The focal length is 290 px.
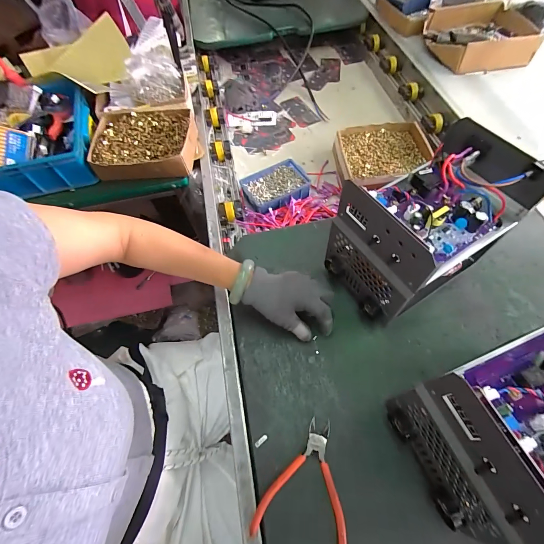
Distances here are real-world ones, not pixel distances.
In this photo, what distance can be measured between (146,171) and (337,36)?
871 millimetres

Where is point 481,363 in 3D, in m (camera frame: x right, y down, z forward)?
(0.218, 0.096, 0.297)

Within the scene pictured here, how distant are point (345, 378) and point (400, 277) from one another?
17.3 centimetres

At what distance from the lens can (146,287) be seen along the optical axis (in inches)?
38.97

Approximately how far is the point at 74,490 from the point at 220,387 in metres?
0.35

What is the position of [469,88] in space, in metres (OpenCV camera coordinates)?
(0.526, -0.486, 0.772)

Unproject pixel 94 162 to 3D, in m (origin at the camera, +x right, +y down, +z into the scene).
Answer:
(-0.375, -0.232, 0.629)

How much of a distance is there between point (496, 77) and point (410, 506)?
100.7 centimetres

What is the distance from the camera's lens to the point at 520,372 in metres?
0.27

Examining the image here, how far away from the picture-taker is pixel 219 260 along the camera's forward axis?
433 millimetres

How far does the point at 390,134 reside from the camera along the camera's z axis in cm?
75.8

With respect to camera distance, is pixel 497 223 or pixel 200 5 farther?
pixel 200 5

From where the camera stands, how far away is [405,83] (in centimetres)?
84.7

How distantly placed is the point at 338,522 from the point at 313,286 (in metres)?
0.29

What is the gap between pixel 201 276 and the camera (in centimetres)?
43.8

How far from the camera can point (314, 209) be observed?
2.223ft

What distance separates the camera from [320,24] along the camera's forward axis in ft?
3.21

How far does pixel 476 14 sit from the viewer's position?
0.87m

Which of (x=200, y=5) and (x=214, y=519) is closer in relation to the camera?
(x=214, y=519)

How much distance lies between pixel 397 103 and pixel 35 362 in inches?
39.10

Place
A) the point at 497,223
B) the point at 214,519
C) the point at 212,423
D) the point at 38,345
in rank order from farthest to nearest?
1. the point at 212,423
2. the point at 214,519
3. the point at 497,223
4. the point at 38,345

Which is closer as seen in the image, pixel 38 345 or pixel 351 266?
pixel 38 345

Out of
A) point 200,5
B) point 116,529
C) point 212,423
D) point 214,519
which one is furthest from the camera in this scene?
point 200,5
